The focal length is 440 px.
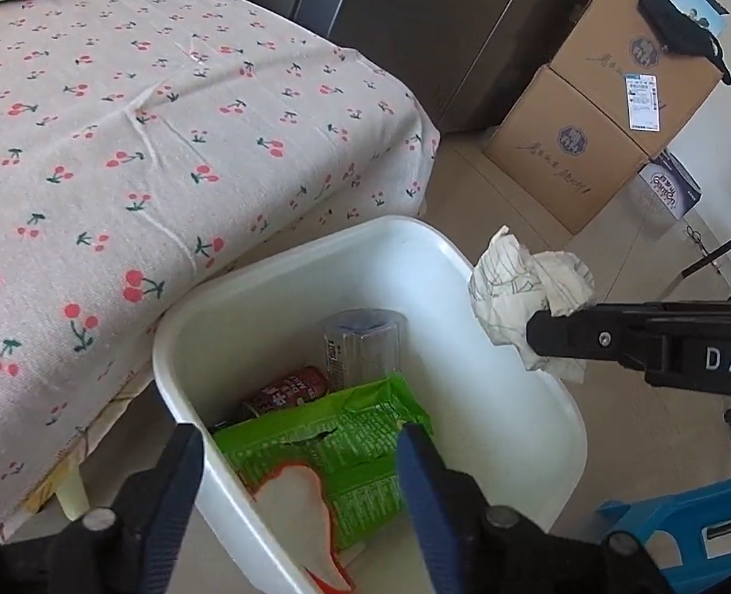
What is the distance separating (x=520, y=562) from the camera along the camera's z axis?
6.4 cm

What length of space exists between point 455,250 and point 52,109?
0.276 metres

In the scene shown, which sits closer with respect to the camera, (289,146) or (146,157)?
(146,157)

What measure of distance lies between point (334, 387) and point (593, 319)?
241 mm

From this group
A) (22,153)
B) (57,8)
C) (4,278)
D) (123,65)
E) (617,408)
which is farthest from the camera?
(617,408)

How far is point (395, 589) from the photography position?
24.1 cm

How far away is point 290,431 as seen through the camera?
0.287 meters

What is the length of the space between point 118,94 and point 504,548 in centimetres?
26.2

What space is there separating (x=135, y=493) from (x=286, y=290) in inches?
7.40

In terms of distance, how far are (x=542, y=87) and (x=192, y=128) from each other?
93.3 cm

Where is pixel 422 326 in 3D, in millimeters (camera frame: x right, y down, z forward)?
(46, 23, 348)

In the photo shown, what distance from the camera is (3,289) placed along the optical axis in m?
0.118

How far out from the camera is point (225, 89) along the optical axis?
23.2 cm

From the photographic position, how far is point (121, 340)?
146mm

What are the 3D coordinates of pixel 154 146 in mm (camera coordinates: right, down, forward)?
(-100, -75, 185)

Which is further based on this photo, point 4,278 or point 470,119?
point 470,119

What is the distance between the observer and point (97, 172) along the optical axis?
0.539 ft

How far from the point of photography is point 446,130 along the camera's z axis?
3.042ft

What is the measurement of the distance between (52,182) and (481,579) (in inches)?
8.19

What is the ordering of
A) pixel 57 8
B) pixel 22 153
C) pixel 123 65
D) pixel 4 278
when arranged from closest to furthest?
pixel 4 278
pixel 22 153
pixel 123 65
pixel 57 8

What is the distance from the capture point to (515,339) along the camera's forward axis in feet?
0.573

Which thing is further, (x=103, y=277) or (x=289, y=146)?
(x=289, y=146)

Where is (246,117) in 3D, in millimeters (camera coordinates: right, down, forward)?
(-63, -101, 223)
